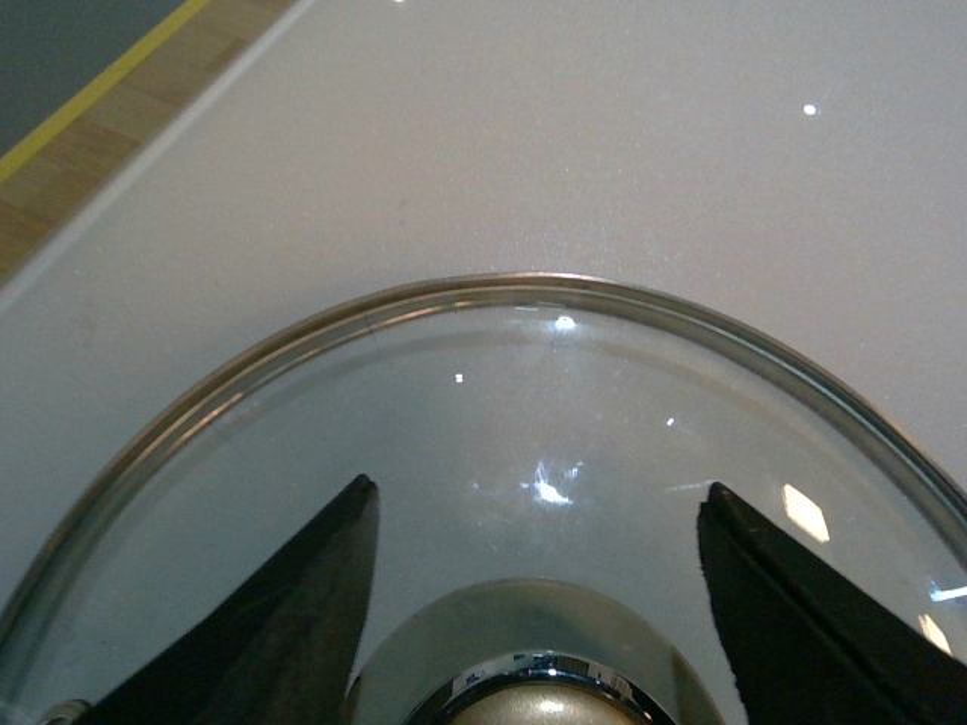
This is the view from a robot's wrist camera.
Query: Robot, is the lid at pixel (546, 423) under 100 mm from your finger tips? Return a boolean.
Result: true
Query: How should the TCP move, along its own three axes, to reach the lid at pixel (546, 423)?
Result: right by 8 mm, down by 24 mm, forward by 57 mm
